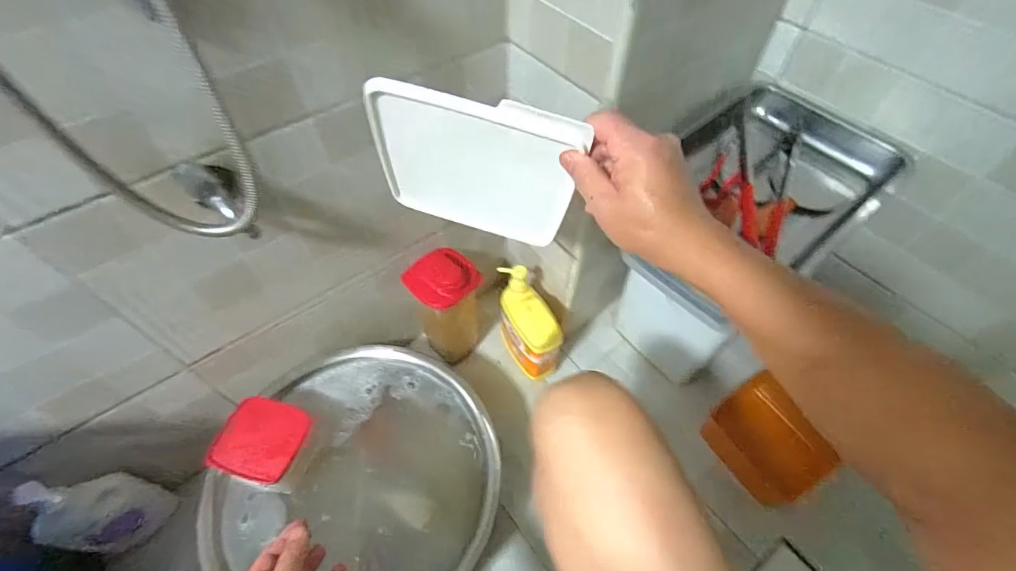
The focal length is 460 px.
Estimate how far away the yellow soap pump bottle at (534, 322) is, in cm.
90.6
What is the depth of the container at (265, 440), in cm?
72.6
